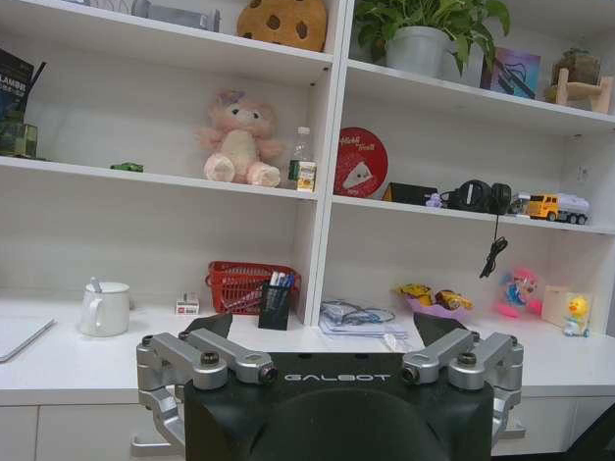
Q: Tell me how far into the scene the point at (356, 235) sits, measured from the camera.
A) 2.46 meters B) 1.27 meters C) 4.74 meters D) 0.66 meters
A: B
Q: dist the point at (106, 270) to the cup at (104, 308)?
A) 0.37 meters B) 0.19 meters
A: A
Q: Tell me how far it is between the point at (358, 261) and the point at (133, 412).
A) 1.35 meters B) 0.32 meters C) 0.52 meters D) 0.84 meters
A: D
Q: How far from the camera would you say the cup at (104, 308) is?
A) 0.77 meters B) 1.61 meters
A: A
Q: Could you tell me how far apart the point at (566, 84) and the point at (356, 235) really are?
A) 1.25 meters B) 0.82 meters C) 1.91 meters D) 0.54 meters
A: B
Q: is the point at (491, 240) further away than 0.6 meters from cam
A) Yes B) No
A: A
